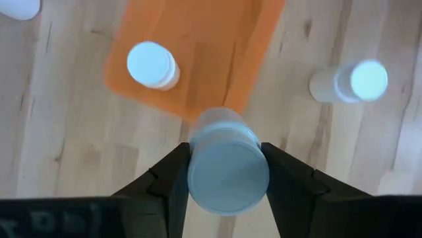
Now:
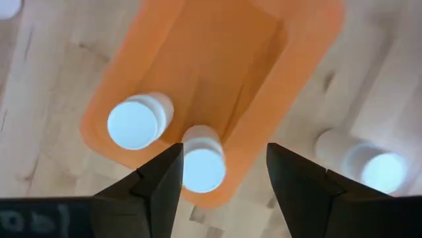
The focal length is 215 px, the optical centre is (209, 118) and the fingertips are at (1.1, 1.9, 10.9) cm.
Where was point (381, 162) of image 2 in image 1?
[365, 68]
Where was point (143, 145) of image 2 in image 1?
[161, 80]
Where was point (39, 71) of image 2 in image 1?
[59, 57]
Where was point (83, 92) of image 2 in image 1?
[98, 69]
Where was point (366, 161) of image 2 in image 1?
[352, 71]
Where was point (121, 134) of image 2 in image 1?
[141, 72]
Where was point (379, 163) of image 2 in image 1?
[363, 70]
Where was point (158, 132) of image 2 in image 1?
[170, 75]
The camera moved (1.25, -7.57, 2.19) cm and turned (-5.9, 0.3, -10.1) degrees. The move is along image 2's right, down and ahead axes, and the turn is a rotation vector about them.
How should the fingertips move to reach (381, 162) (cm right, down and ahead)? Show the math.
Match in image 1: (365, 68)
Lens distortion: small
Corrected for the turn = (365, 68) rotated by (5.9, -0.3, 10.1) degrees = (375, 73)
Disparity in y = 73 - 162 = -89 px
Pixels from centre = 73 - 118 = -45 px
Depth = (focal length × move down - pixels from centre × move ahead) / disparity = (215 × (-7.57) - (-45) × 2.19) / (-89) = (-1627.55 - (-98.55)) / (-89) = -1529 / (-89) = 17.2 cm
Right of the camera = (x - centre x) × depth / focal length = (381 - 209) × 17.2 / 215 = 13.8 cm
Down from the camera = (y - centre y) × depth / focal length = (162 - 118) × 17.2 / 215 = 3.5 cm
From the fingertips = (right, down, depth) - fingertips = (13.8, 3.5, 17.2) - (1.1, 1.9, 10.9) = (12.7, 1.6, 6.3) cm
Is that point where the fingertips would close? no
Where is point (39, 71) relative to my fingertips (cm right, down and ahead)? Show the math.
Match in image 1: (59, 57)
Lens distortion: small
Corrected for the turn = (59, 57) rotated by (5.9, -0.3, 10.1) degrees = (67, 5)
Disparity in y = 5 - 71 = -66 px
Pixels from centre = 5 - 118 = -113 px
Depth = (focal length × move down - pixels from centre × move ahead) / disparity = (215 × (-7.57) - (-113) × 2.19) / (-66) = (-1627.55 - (-247.47)) / (-66) = -1380.08 / (-66) = 20.9 cm
Right of the camera ≈ -16.8 cm
Down from the camera ≈ -4.7 cm
From the fingertips = (right, down, depth) - fingertips = (-16.8, -4.7, 20.9) - (1.1, 1.9, 10.9) = (-17.9, -6.6, 10.0) cm
Is that point where the fingertips would close? no
